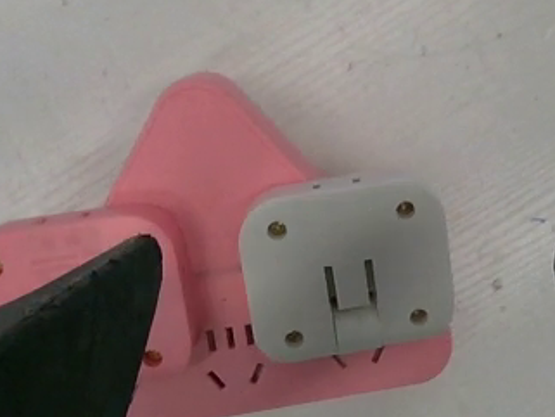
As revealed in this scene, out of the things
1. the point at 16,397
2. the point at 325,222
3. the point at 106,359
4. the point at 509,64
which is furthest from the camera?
the point at 509,64

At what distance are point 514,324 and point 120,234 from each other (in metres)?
0.154

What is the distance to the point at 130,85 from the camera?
0.266 metres

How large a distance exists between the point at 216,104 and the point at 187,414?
10.4 centimetres

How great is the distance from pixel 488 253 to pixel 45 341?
193 millimetres

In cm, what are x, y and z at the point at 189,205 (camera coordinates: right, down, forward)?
(-2.7, -0.2, 22.2)

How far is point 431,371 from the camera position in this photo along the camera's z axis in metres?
0.236

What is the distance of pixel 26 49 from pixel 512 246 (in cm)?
20.2

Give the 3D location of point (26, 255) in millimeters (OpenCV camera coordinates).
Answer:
(-71, 13, 212)

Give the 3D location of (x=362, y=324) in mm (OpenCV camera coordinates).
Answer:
(27, 36, 215)

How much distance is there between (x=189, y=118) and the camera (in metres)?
0.216

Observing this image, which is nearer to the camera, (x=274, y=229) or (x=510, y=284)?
(x=274, y=229)

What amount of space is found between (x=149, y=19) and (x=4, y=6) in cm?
5.4

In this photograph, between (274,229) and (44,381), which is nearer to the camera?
(44,381)

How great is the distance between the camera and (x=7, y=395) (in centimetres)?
9.9

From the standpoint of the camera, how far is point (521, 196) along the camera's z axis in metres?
0.260

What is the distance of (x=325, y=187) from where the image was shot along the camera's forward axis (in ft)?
0.678

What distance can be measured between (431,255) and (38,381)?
0.427ft

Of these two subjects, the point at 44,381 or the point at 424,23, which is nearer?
the point at 44,381

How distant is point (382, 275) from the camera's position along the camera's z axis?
0.210 m

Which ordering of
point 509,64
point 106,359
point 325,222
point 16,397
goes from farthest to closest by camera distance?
point 509,64
point 325,222
point 106,359
point 16,397

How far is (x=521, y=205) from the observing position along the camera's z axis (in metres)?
0.260

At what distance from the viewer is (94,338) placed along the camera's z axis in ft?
0.408
